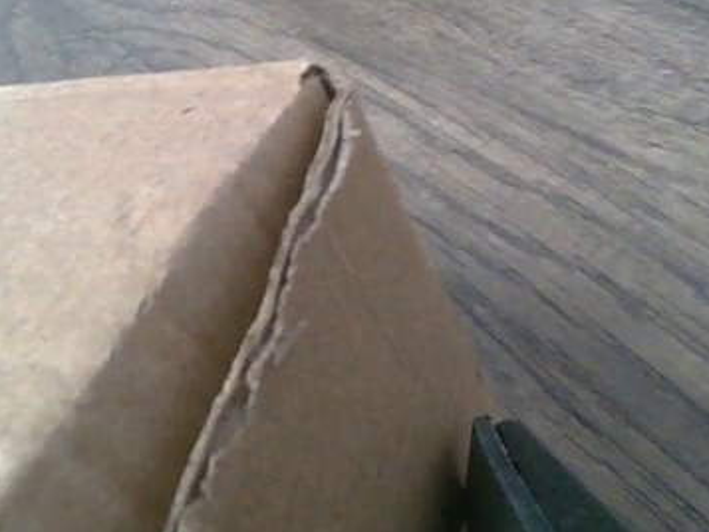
[request] Distance of the point at (294, 18) from the lens? Tell me briefly.
[reply] About 0.252 m from the camera.
[request] What's the distance between the point at (130, 104) and the point at (310, 521)? Tell me briefly.
[reply] approx 0.044 m
[request] Find the depth of the point at (271, 362). Answer in a sentence.
[reply] The point at (271, 362) sits about 0.064 m away.
[request] What's the straight distance from the point at (465, 54) over to the point at (392, 302)? Tell me briefly.
[reply] About 0.143 m apart.
[request] What is the Euclidean distance between the point at (271, 362) and the point at (294, 18)? Answer in a sentence.
[reply] They're about 0.209 m apart.
[request] Work out which of the point at (392, 302) and the point at (497, 223) is closer to the camera. Answer in a sentence.
[reply] The nearer one is the point at (392, 302).
